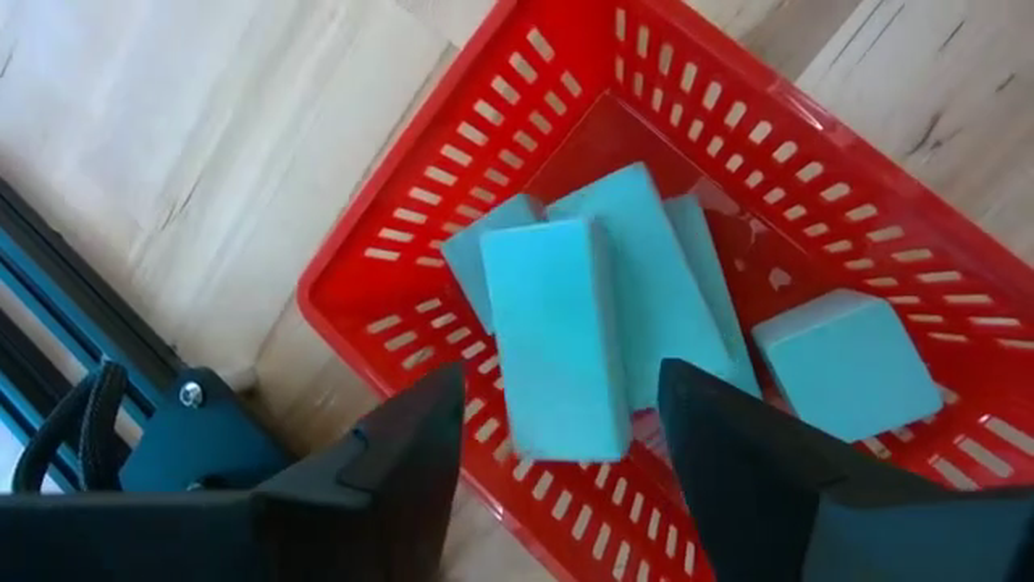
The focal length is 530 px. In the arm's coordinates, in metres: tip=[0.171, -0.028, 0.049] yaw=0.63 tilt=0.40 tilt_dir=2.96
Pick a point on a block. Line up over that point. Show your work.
Block: at (546, 261)
Where the gripper would land: (576, 379)
Offset right in the image ≈ -0.007 m
Offset up in the image ≈ 0.026 m
Image right, in the arm's axes = (cos(yaw), sin(yaw)) = (cos(0.63), sin(0.63)) = (0.808, 0.589)
Image up, in the arm's axes = (-sin(yaw), cos(yaw)) = (-0.589, 0.808)
Move = offset right × image right + offset up × image up = -0.007 × (0.808, 0.589) + 0.026 × (-0.589, 0.808) = (-0.021, 0.017) m
Target = tip + move = (0.171, -0.028) + (-0.021, 0.017) = (0.150, -0.011) m
Length of the move = √((-0.021)² + 0.017²) = 0.027 m
Lined up to begin with (within 0.02 m)? 0.027 ≥ 0.02, so no
